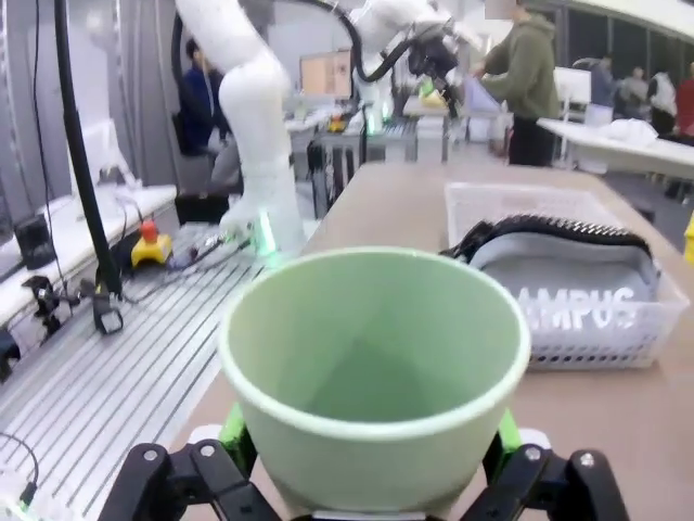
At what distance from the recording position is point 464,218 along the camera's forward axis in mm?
518

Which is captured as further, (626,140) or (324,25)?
(324,25)

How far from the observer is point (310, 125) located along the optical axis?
2.186 m

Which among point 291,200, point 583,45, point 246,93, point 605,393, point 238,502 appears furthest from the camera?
point 583,45

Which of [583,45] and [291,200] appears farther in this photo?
[583,45]

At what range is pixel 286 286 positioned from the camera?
0.119 metres

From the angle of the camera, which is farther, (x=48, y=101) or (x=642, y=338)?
(x=48, y=101)

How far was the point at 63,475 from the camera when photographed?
337 mm

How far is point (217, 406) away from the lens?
28.4 cm

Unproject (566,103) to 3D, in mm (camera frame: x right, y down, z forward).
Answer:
(2257, -1693, 3381)

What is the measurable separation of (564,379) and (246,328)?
28.4 centimetres

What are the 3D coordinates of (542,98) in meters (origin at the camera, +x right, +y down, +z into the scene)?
(0.955, -0.831, 1.643)

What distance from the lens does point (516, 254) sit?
0.292m

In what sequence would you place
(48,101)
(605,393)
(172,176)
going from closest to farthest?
(605,393) → (48,101) → (172,176)

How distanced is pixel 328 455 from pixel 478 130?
4564 millimetres

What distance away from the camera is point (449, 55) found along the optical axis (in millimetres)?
691

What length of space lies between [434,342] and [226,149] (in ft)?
8.754

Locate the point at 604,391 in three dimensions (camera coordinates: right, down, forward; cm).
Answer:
(21.1, 10.1, 26.5)

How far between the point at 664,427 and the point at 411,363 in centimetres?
25.4

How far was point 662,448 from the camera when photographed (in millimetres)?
201

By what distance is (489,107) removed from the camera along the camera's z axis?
189.7cm

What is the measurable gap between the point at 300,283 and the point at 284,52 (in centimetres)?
515.5

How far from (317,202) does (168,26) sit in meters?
2.669
